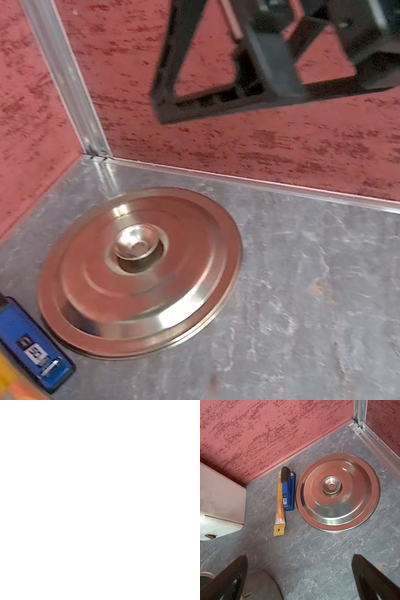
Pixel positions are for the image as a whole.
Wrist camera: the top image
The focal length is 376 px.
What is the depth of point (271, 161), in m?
0.61
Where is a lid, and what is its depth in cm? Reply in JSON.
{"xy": [187, 279], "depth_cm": 44.9}
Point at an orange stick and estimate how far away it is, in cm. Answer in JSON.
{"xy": [19, 398], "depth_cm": 37.1}
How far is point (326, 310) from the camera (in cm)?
41.5
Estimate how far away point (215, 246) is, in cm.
48.1
